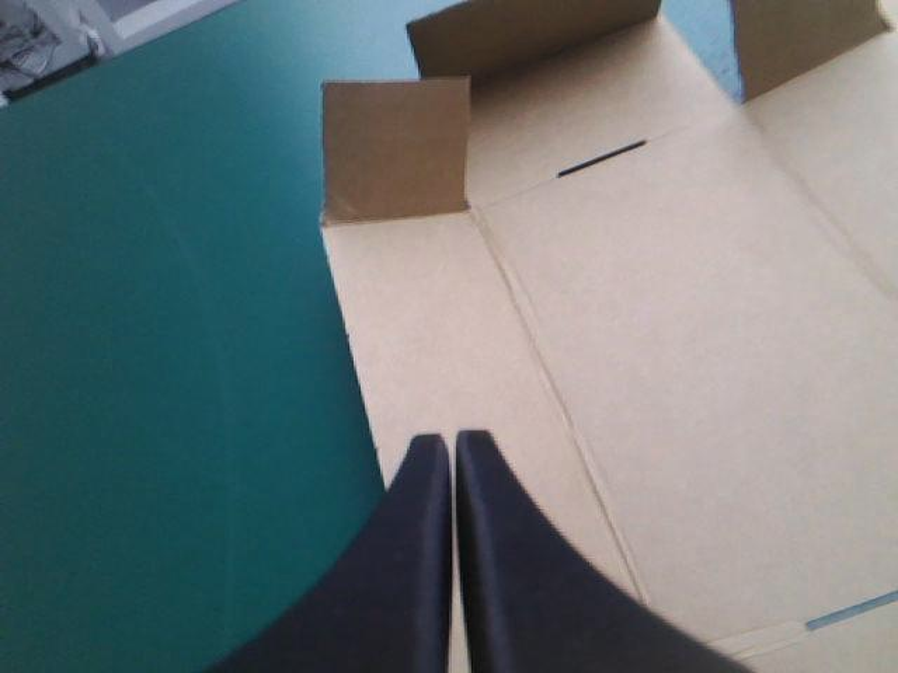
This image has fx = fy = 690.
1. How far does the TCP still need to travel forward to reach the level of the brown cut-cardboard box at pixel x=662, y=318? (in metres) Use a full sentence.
The fingertips would draw level with the brown cut-cardboard box at pixel x=662, y=318 after a forward move of 0.243m.
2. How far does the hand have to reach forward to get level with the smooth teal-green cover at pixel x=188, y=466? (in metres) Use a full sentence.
Along the tool axis, the smooth teal-green cover at pixel x=188, y=466 sits beyond the tool tip by 0.241m.
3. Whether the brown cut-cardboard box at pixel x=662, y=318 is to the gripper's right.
Yes
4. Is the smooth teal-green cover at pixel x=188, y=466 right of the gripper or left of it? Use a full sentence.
To line up with the smooth teal-green cover at pixel x=188, y=466, the gripper must shift left.
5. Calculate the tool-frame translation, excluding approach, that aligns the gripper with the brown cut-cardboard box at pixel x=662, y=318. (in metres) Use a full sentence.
To center the brown cut-cardboard box at pixel x=662, y=318 on the tool axis, the gripper moves 0.118m to the right and 0.068m down.
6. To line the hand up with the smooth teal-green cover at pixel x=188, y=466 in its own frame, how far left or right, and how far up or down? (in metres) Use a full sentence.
The in-plane displacement from the gripper axis to the smooth teal-green cover at pixel x=188, y=466 amounts to 0.145m to the left and 0.158m down.
